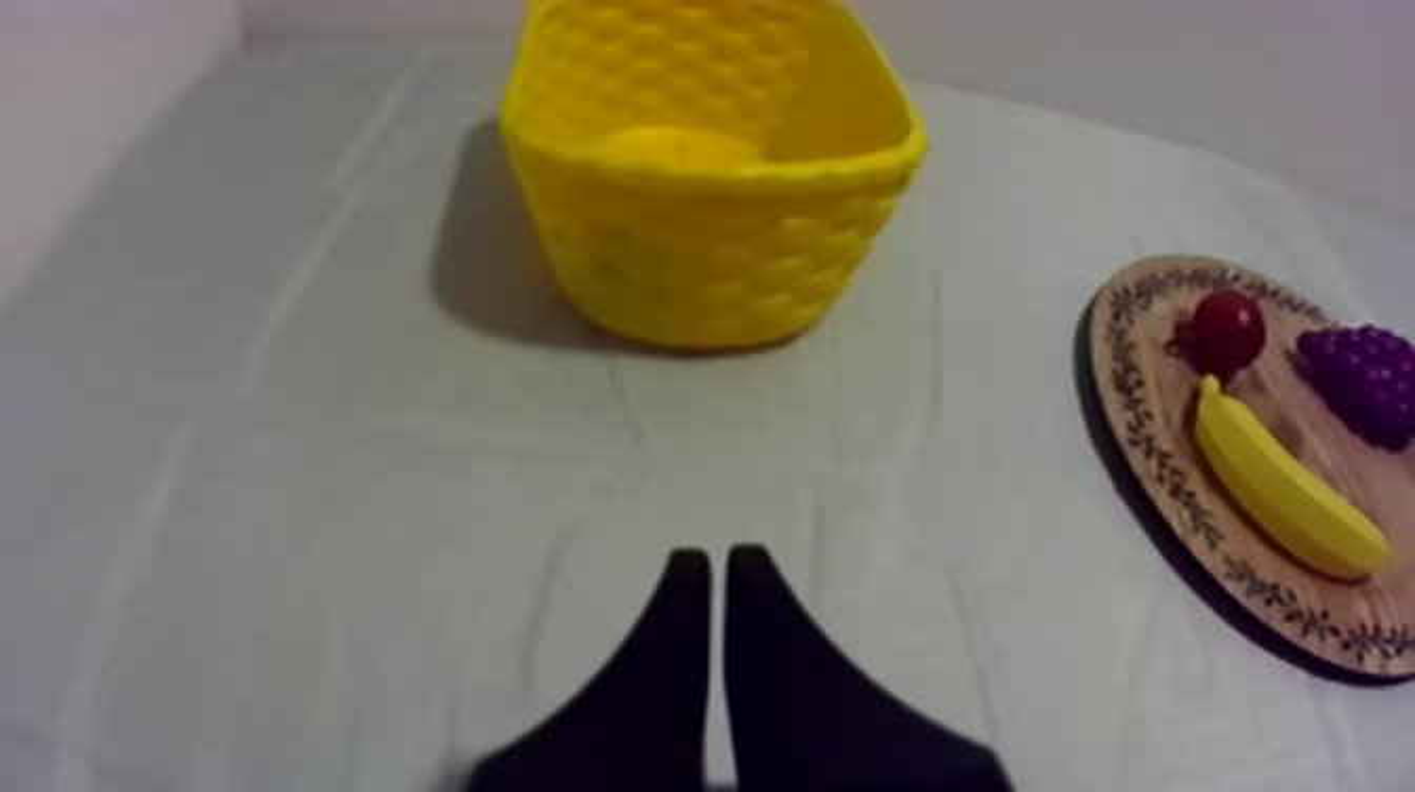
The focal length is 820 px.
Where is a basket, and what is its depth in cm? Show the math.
Location: (708, 230)
Endpoints: (514, 175), (914, 175)
Apparent size = 914 − 514 = 400 px
Actual size ≈ 17.2 cm
Distance from the camera = focal length × actual size / apparent size = 820 × 17.2 / 400 = 35.3 cm
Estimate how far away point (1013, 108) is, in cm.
65.3
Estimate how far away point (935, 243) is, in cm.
49.2
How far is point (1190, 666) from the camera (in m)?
0.301
